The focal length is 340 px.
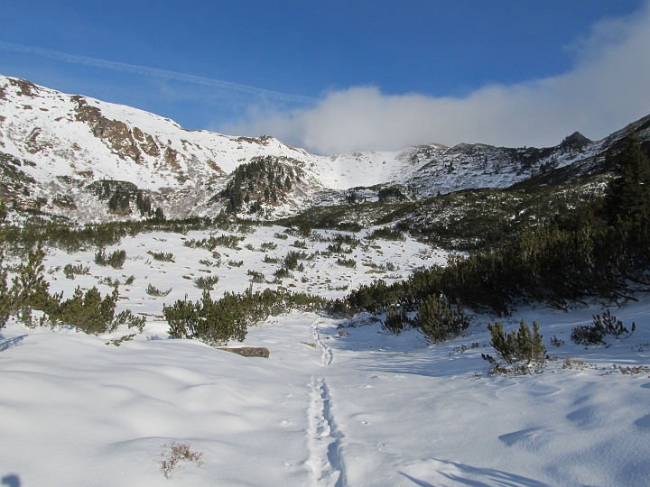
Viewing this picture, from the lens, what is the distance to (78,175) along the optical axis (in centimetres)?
4712

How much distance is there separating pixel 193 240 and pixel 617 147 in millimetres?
55969

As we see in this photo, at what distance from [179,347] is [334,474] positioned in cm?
346

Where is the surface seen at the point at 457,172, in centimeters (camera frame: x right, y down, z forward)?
(2824, -1513, 7269)

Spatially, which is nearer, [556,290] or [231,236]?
[556,290]

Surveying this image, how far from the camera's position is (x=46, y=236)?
12617 mm

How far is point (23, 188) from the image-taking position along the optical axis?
128ft

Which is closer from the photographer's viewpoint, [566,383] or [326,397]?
[566,383]

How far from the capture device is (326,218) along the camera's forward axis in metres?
43.1

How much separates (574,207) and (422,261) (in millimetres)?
15454

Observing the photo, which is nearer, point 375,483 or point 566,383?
point 375,483

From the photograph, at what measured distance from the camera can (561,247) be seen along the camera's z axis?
6172 millimetres

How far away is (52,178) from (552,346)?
184 ft

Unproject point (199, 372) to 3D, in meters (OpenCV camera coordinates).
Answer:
(-1.36, 1.41, 3.70)

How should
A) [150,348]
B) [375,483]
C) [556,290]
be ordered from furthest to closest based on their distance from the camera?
[556,290] > [150,348] > [375,483]

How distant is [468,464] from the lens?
82.0 inches

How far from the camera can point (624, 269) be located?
516 cm

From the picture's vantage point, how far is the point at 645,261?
5051mm

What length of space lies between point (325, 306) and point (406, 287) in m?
2.99

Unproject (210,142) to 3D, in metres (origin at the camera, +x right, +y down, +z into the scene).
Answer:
(-26.75, -23.58, 79.75)

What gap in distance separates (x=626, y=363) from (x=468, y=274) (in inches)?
180

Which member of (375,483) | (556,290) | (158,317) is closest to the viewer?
(375,483)

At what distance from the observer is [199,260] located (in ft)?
47.6
